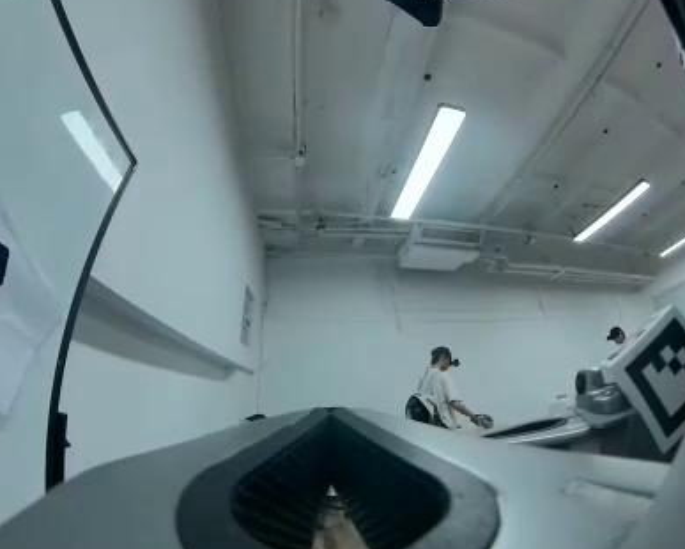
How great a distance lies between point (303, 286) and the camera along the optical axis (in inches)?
138.86

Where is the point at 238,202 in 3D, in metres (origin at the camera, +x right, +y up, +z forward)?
(-0.885, 0.616, 2.148)

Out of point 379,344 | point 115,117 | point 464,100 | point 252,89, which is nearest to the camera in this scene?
point 115,117

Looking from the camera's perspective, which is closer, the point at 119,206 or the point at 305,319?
the point at 119,206

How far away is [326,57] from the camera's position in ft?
5.625

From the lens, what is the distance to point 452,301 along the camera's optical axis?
3.722 m

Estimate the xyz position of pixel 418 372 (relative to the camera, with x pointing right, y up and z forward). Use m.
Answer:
(0.977, -1.254, 3.221)

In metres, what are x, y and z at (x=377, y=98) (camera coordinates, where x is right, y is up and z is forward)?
(0.304, 1.503, 2.044)

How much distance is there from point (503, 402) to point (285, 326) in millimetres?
3155

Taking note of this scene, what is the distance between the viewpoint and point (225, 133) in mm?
1688

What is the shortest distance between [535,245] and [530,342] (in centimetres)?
160.5

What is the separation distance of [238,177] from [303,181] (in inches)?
34.07

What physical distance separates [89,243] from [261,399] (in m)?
2.881

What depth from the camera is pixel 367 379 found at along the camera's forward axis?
10.177 feet

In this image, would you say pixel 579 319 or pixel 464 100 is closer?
pixel 464 100

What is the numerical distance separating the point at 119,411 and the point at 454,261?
148.25 inches

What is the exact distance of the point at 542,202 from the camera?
10.960 feet

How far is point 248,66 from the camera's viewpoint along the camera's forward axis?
1577 mm

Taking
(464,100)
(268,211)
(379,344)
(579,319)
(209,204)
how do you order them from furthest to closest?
(579,319), (379,344), (268,211), (464,100), (209,204)

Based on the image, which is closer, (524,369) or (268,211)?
(268,211)

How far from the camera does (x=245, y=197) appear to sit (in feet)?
7.848

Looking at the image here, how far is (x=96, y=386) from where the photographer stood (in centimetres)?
69.5

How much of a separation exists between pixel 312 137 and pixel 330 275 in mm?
1844
